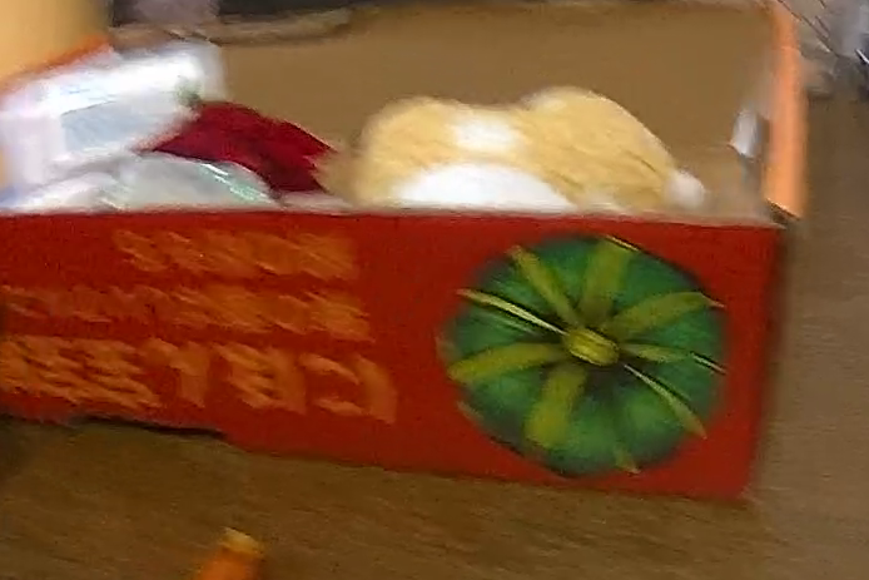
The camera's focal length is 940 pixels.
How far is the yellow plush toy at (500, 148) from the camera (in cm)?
29.7
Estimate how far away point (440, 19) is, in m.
0.379
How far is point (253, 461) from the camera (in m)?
0.231
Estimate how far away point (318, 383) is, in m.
0.213
